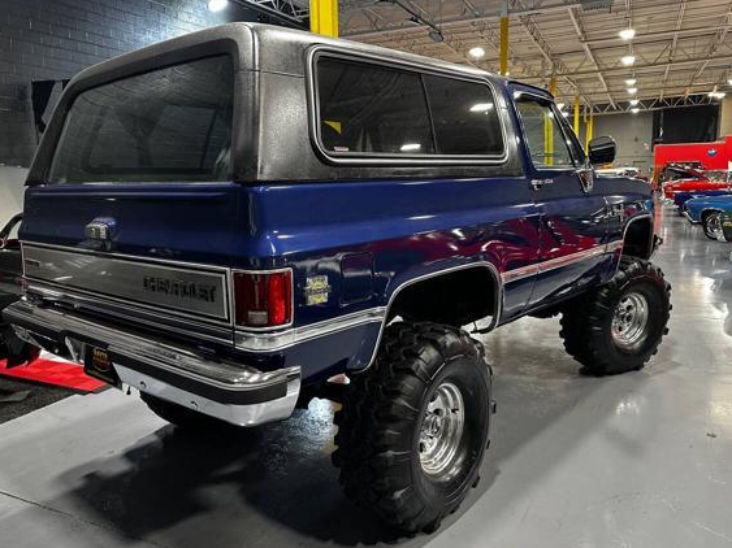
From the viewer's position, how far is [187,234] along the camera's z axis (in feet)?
6.67

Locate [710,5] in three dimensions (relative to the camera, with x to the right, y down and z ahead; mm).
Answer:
(9281, -7238, 15770)

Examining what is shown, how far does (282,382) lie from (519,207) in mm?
1733

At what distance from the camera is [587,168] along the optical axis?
3750 millimetres

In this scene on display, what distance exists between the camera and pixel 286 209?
1944 mm

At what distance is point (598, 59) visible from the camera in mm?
22407

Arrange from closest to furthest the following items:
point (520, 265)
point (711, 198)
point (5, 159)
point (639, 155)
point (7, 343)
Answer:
point (520, 265) < point (7, 343) < point (5, 159) < point (711, 198) < point (639, 155)

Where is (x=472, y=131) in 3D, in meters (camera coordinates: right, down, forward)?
(0.54, -0.73, 2.95)

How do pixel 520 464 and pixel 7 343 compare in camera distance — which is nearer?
pixel 520 464

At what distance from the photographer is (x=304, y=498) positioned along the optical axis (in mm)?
2820

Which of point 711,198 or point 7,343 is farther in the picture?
point 711,198

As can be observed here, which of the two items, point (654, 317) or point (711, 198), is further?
point (711, 198)

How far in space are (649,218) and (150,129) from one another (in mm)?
3801

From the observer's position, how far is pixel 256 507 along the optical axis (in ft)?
9.03

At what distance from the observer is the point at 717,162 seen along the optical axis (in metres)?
25.1

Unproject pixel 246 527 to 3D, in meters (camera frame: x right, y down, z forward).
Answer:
(-0.54, 1.14, 2.59)

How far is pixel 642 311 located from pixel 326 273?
3.39 meters

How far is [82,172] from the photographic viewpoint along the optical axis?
2.72 metres

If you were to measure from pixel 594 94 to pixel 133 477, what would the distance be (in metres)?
33.1

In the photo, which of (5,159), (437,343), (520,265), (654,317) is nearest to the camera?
(437,343)

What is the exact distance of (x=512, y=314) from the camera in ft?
10.4

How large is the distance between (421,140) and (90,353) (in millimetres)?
1716

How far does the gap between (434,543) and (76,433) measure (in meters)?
2.38
